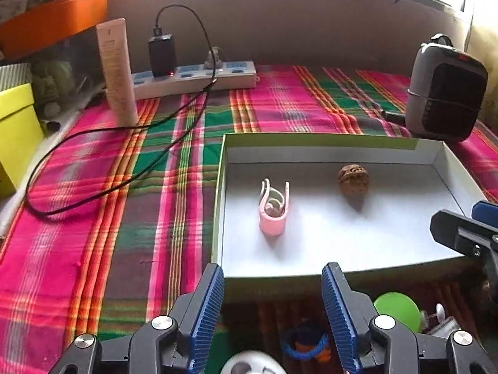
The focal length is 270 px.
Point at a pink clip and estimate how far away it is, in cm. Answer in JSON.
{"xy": [273, 202], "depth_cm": 21.2}
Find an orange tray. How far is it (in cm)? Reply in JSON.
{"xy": [87, 7], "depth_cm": 30.3}
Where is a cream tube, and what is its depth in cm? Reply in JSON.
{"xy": [112, 31], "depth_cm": 23.2}
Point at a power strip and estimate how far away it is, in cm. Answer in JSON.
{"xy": [234, 75], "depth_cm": 38.8}
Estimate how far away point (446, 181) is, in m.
0.257
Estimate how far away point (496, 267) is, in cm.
7.5
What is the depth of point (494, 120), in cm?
59.1
